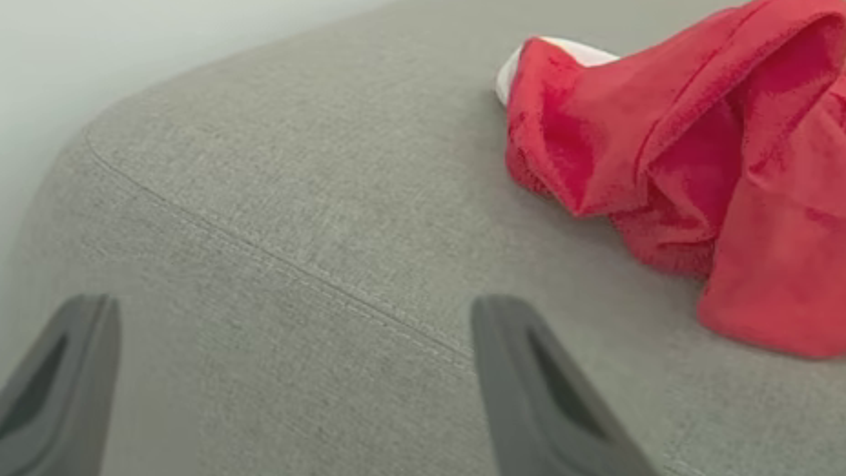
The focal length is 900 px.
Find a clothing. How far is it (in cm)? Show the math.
Pixel: (715, 141)
Endpoints: (680, 33), (749, 341)
Apparent span = √((749 − 680)² + (341 − 33)²) = 316 px
True span ≈ 12.7 cm
Distance = focal length × true span / apparent span = 900 × 12.7 / 316 = 36.2 cm
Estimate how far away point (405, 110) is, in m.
0.487
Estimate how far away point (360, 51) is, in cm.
56.4
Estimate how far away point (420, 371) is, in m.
0.370
